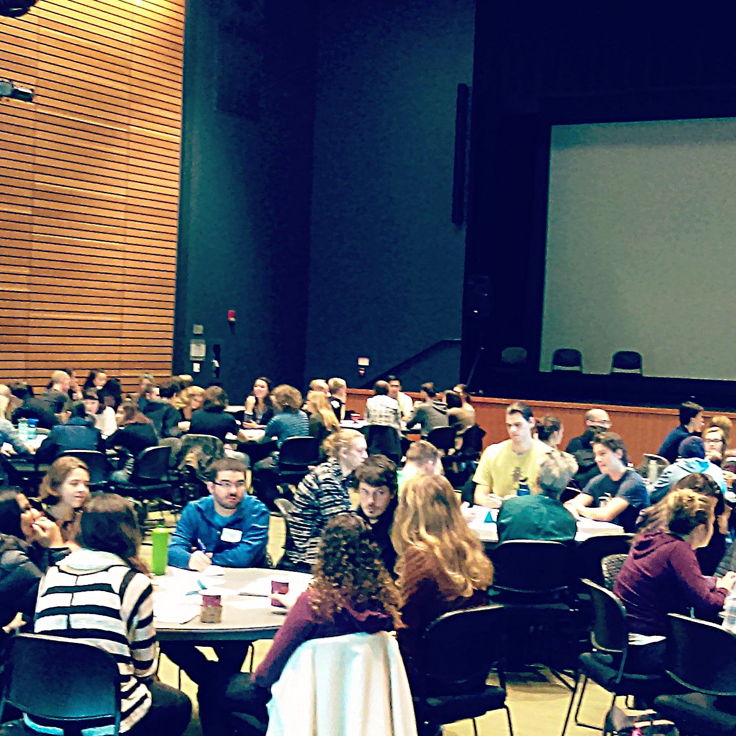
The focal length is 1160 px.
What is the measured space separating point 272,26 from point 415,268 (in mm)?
4023

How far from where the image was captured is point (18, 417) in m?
9.84

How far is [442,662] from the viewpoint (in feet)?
13.6

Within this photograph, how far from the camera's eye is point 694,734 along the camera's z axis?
14.0 feet

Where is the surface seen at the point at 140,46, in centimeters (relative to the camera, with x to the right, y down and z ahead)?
(-284, -401, 1446)

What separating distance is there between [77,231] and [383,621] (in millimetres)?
10968

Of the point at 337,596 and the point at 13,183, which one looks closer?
the point at 337,596

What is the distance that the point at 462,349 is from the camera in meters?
16.3

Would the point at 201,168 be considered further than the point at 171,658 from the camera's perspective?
Yes

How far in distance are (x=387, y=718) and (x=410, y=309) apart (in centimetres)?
1331

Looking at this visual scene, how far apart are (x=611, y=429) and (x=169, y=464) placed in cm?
703

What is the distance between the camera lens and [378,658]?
11.9 feet

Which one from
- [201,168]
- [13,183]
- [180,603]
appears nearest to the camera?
[180,603]

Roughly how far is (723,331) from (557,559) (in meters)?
11.2

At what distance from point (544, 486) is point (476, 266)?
10531 mm

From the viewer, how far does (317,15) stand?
1749 centimetres

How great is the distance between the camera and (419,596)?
4.19m

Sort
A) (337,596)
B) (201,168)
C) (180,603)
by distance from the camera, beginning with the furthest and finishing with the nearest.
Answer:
(201,168), (180,603), (337,596)

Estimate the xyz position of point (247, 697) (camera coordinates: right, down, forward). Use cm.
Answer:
(-42, 113, 405)

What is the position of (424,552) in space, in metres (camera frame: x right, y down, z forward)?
(0.20, 0.66, 4.22)

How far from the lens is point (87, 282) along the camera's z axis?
1395cm

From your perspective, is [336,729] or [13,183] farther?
[13,183]

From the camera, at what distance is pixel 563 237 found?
1703cm
